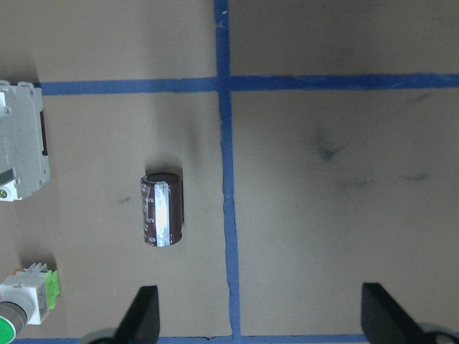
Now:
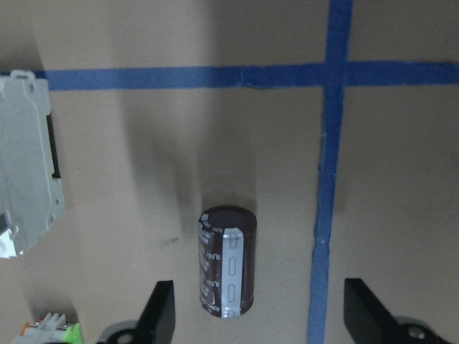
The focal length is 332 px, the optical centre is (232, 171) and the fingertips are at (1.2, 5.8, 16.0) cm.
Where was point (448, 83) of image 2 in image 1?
[292, 89]
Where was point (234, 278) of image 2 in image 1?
[164, 216]
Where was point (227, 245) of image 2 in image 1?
[157, 191]
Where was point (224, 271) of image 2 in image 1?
[157, 211]
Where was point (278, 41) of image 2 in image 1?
[188, 64]
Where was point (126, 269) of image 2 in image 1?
[93, 224]
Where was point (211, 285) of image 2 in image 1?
[149, 222]
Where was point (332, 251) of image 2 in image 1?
[236, 204]
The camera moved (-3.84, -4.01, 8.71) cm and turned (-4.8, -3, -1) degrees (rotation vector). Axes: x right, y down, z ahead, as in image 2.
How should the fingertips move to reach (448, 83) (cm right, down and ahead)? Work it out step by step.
Match in image 1: (292, 89)
Lens distortion: small
Without the rotation = (292, 89) rotated by (4.8, 3, 1) degrees = (314, 59)
Shift in x = 314 − 448 = -134 px
Pixels from centre = 314 − 232 = 82 px
Depth = (focal length × move right − pixels from centre × move ahead) / shift = (332 × (-3.84) − 82 × 8.71) / (-134) = (-1274.88 − 714.22) / (-134) = -1989.1 / (-134) = 14.8 cm
Right of the camera = (x − centre x) × depth / focal length = (448 − 232) × 14.8 / 332 = 9.6 cm
Down from the camera = (y − centre y) × depth / focal length = (83 − 171) × 14.8 / 332 = -3.9 cm
From the fingertips = (right, down, depth) − fingertips = (9.6, -3.9, 14.8) − (1.2, 5.8, 16.0) = (8.4, -9.7, -1.2) cm
If I closed now, would that point be between the fingertips? no
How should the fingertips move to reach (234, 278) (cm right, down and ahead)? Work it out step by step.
Match in image 1: (164, 216)
Lens distortion: small
Without the rotation = (164, 216) rotated by (4.8, 3, 1) degrees = (182, 187)
Shift in y = 187 − 278 = -91 px
Pixels from centre = 187 − 171 = 16 px
Depth = (focal length × move down − pixels from centre × move ahead) / shift = (332 × (-4.01) − 16 × 8.71) / (-91) = (-1331.32 − 139.36) / (-91) = -1470.68 / (-91) = 16.2 cm
Right of the camera = (x − centre x) × depth / focal length = (234 − 232) × 16.2 / 332 = 0.1 cm
Down from the camera = (y − centre y) × depth / focal length = (278 − 171) × 16.2 / 332 = 5.2 cm
From the fingertips = (right, down, depth) − fingertips = (0.1, 5.2, 16.2) − (1.2, 5.8, 16.0) = (-1.1, -0.6, 0.2) cm
If I closed now, would that point be between the fingertips? yes
